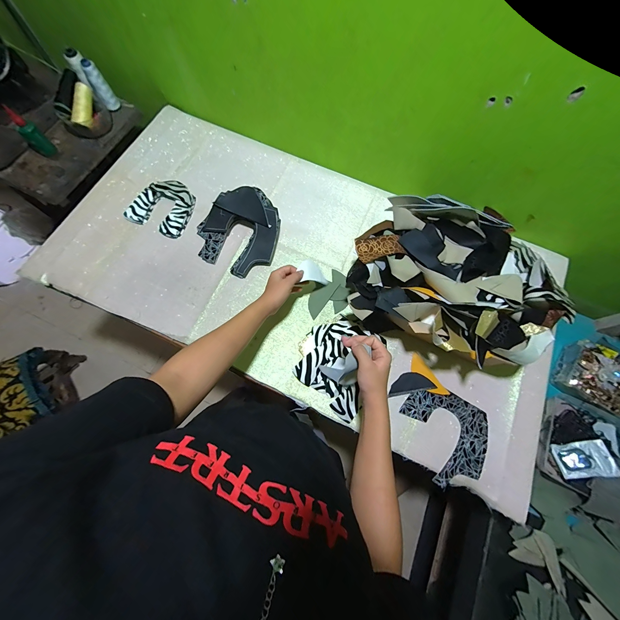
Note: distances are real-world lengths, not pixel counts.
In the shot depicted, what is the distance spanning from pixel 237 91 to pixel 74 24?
1.687 ft

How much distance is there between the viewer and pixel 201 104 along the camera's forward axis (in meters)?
0.774

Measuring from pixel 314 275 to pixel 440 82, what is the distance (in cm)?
41.7

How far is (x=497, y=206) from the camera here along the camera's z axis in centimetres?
62.2

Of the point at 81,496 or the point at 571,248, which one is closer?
the point at 81,496

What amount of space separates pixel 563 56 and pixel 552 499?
33.75 inches

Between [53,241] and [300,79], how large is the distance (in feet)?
2.278

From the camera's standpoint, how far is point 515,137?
19.33 inches

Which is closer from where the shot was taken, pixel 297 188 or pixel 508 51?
pixel 508 51

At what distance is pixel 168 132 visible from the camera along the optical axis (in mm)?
761

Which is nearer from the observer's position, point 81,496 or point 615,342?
point 81,496

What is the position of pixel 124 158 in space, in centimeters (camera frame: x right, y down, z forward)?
(-51.4, -42.0, 72.4)

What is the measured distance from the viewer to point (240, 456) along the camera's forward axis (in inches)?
9.06

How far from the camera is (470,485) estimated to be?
52.0 cm

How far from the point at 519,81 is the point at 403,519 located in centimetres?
142.1

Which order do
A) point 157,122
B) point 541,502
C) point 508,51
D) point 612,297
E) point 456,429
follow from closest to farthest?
point 508,51, point 456,429, point 541,502, point 612,297, point 157,122

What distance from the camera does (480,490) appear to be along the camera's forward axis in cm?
51.5

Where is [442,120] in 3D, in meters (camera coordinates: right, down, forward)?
(0.263, -0.377, 0.521)

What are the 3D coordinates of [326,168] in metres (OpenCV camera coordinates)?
(0.047, -0.407, 0.753)

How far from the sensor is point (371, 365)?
1.318 feet

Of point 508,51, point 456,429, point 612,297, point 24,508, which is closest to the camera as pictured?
point 24,508

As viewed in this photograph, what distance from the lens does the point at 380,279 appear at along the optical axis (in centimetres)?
51.0

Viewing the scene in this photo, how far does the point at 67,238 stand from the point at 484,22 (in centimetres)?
92.9
